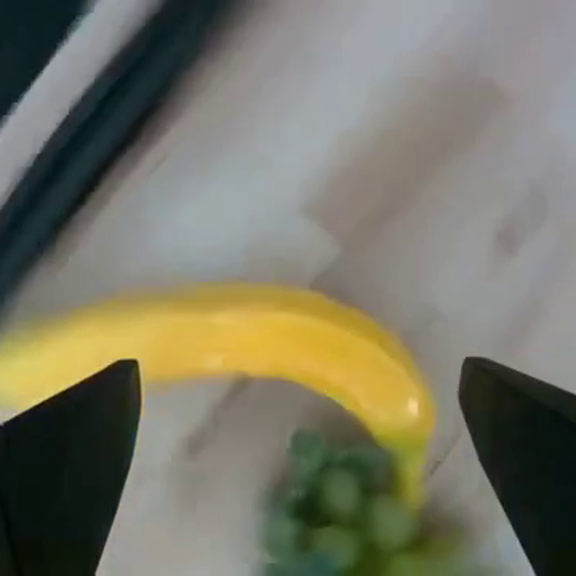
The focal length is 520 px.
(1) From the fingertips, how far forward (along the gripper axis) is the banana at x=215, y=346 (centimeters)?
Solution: 7.5
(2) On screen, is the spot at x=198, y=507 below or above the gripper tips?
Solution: Below
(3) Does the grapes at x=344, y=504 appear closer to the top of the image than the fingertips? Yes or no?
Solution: No
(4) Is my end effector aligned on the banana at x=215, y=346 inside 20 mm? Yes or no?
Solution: No
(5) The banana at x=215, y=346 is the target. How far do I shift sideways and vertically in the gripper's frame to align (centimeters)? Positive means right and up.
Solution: (-2.4, -2.8)
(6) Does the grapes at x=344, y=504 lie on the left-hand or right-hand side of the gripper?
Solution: right
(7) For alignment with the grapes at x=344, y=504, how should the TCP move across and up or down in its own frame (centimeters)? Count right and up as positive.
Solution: (2.5, -8.8)
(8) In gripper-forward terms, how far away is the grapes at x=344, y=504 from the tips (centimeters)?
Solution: 6.2
